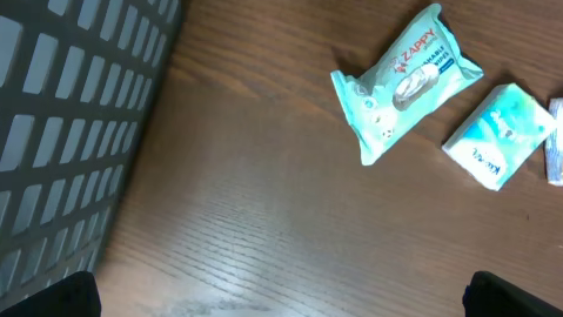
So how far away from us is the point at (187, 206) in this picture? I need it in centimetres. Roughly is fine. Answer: 35 cm
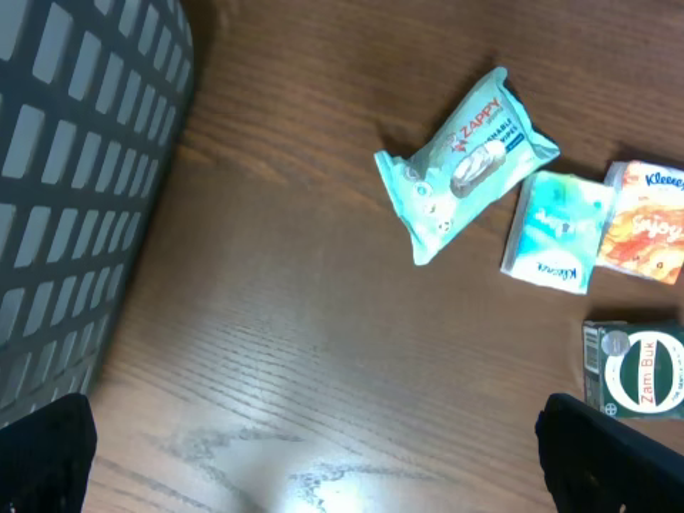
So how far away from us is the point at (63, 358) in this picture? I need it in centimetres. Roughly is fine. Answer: 26 cm
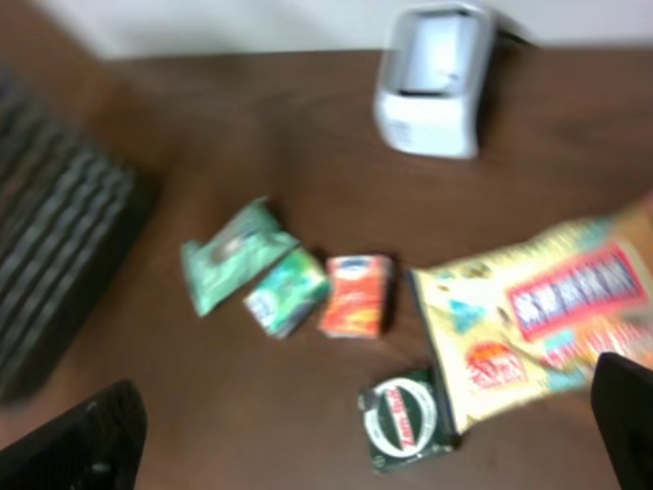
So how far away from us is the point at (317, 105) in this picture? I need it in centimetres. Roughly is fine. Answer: 56 cm
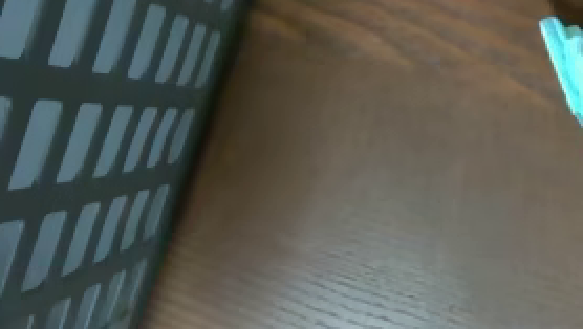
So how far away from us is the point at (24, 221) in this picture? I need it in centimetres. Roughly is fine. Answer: 23 cm
